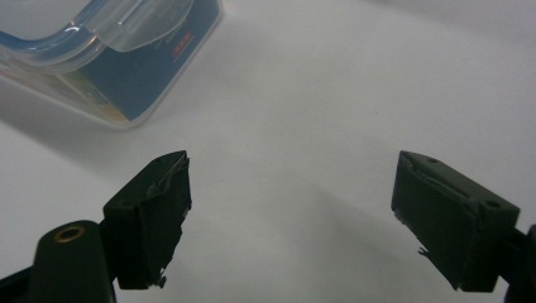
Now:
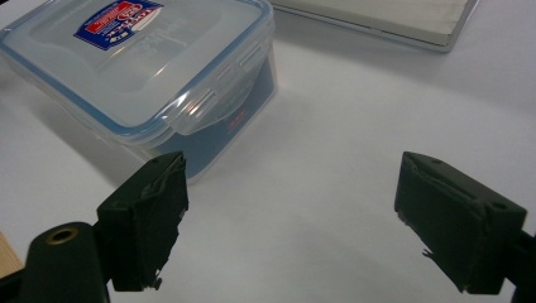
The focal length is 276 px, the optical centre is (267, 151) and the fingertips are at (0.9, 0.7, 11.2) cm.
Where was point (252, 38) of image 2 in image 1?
out of view
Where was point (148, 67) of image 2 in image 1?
out of view
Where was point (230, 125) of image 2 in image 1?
[175, 51]
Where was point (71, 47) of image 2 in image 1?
out of view
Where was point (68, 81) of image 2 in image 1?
out of view
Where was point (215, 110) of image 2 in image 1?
[153, 23]
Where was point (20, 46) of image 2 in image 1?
out of view
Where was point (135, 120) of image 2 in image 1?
[44, 31]
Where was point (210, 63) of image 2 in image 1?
out of view
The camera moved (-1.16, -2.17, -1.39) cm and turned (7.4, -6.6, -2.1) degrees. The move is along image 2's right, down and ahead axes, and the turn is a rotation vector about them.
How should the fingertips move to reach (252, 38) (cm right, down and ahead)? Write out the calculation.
In image 1: out of view, so can't triangulate
Depth by eye ≈ 15.9 cm
Right of the camera = (x − centre x) × depth / focal length = (252 − 267) × 15.9 / 276 = -0.9 cm
Down from the camera = (y − centre y) × depth / focal length = (38 − 151) × 15.9 / 276 = -6.5 cm
From the fingertips = (right, down, depth) − fingertips = (-0.9, -6.5, 15.9) − (0.9, 0.7, 11.2) = (-1.8, -7.2, 4.7) cm
Would the fingertips close on that exact spot? no
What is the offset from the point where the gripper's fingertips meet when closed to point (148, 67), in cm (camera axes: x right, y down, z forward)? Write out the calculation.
In image 1: out of view, so can't triangulate
Depth by eye ≈ 15.6 cm
Right of the camera = (x − centre x) × depth / focal length = (148 − 267) × 15.6 / 276 = -6.7 cm
Down from the camera = (y − centre y) × depth / focal length = (67 − 151) × 15.6 / 276 = -4.7 cm
From the fingertips = (right, down, depth) − fingertips = (-6.7, -4.7, 15.6) − (0.9, 0.7, 11.2) = (-7.6, -5.4, 4.4) cm
Would the fingertips close on that exact spot? no
